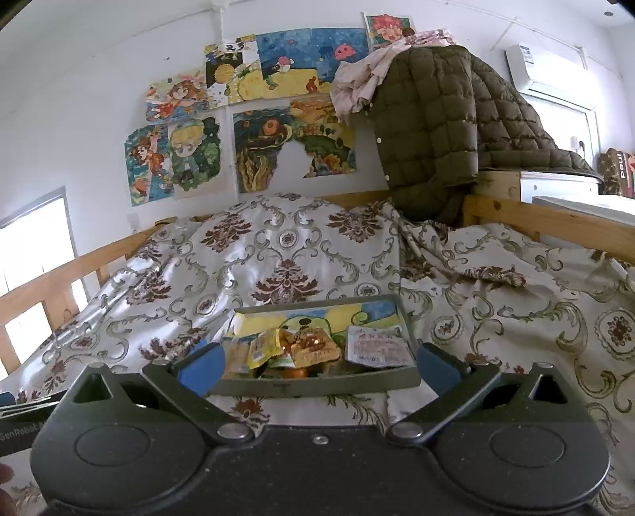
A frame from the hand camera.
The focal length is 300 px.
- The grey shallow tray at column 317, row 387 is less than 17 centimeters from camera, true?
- No.
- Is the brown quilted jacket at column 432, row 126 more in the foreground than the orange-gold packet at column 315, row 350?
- No.
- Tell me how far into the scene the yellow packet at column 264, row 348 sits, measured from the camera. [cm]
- Around 39.9 centimeters.
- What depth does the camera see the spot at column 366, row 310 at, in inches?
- Around 22.4 inches.
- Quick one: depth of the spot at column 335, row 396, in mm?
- Around 369 millimeters.
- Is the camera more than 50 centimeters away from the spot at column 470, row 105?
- Yes.
